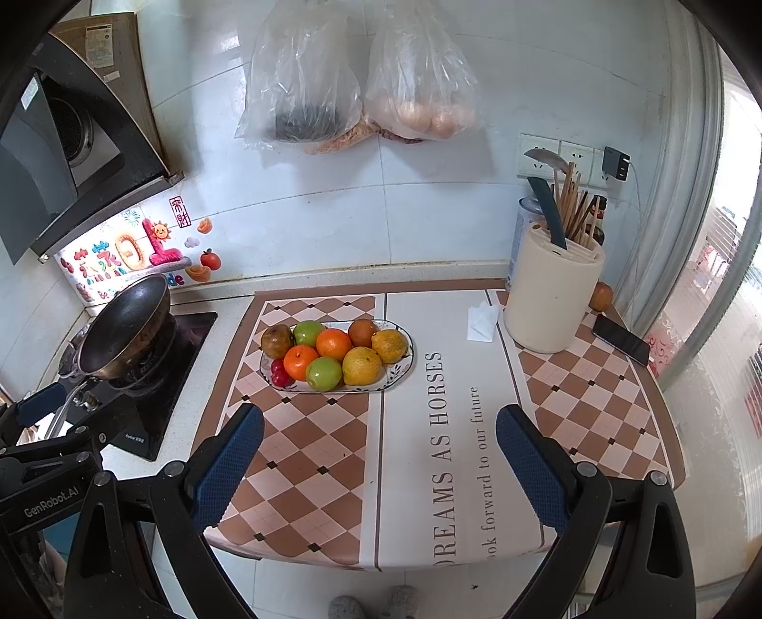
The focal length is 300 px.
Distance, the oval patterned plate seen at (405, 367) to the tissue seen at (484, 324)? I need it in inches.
7 in.
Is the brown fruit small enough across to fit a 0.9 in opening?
No.
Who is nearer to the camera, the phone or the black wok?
The phone.
